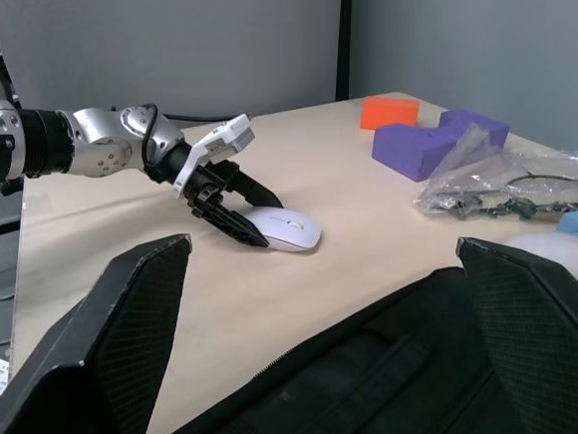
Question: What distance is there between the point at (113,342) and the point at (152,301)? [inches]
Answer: 0.6

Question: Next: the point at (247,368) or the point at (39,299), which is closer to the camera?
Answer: point at (247,368)

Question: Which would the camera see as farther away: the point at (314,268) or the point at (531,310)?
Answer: point at (314,268)

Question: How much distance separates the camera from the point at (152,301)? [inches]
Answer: 3.0

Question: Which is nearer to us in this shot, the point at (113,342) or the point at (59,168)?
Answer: point at (113,342)

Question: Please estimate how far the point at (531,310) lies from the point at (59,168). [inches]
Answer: 15.3

